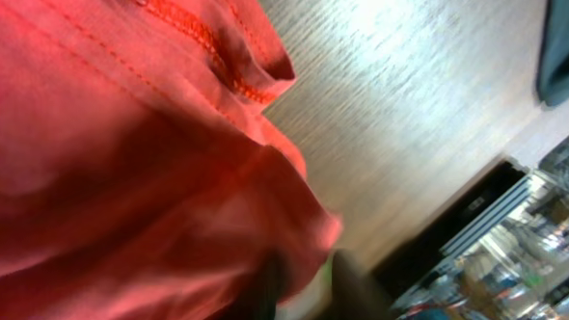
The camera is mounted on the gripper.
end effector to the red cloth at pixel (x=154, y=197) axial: 1.2 in
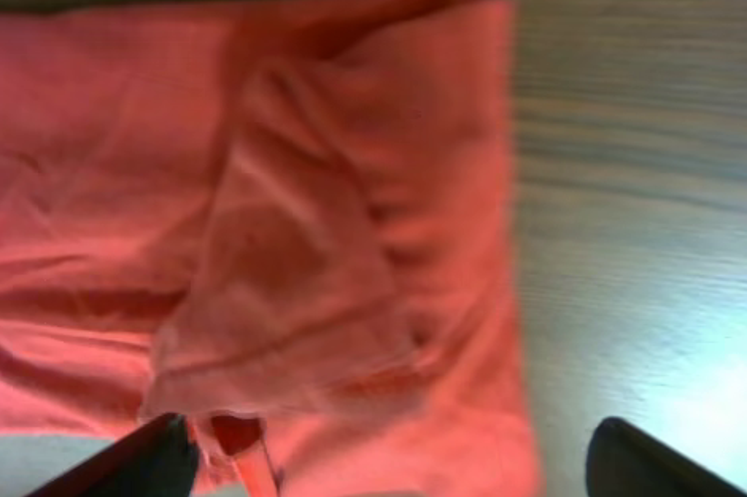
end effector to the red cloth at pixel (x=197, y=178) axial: 4.3 in
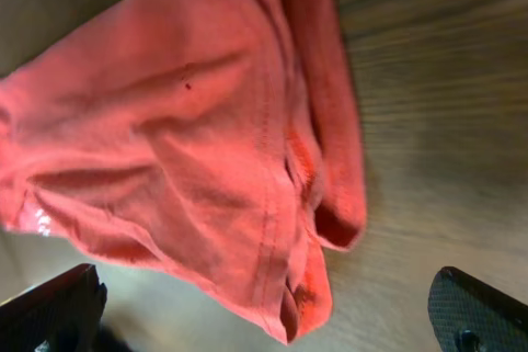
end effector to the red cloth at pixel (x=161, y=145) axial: 3.7 in
